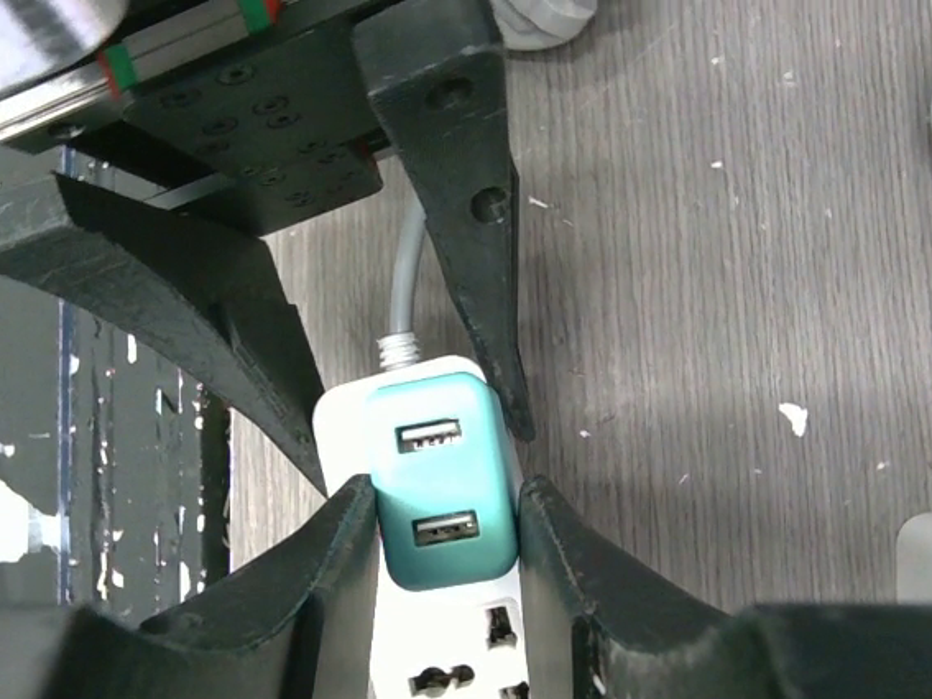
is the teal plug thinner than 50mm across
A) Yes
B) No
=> A
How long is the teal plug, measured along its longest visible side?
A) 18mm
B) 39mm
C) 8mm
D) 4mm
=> B
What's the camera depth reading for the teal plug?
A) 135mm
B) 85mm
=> A
